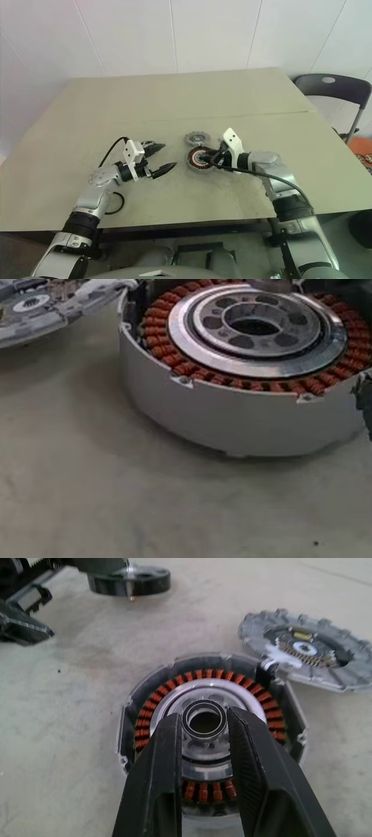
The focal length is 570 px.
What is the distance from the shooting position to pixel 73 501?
167 mm

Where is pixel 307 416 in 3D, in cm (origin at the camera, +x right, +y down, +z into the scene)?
(3.5, -0.1, 17.0)

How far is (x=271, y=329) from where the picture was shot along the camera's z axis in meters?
0.201

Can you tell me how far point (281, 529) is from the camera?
164 millimetres

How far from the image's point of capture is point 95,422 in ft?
0.633

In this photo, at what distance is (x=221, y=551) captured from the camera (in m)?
0.157

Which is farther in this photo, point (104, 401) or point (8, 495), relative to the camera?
point (104, 401)

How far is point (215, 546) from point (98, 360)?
9.3 cm

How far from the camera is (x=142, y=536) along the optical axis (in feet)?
0.520

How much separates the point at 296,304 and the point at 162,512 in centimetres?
9.0

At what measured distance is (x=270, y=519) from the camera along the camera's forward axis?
6.55 inches

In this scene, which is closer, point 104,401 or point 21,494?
point 21,494

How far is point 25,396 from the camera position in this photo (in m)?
0.200

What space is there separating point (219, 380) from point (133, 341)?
1.17 inches

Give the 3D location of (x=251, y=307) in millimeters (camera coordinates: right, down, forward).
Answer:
(23, -40, 204)

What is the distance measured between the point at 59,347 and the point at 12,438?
5.4 centimetres

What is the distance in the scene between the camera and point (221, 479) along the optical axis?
0.177m

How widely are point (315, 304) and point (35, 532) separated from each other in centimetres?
12.3

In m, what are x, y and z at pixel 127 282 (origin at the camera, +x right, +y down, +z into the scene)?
(-0.022, -0.051, 0.206)

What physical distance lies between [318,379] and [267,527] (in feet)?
0.156
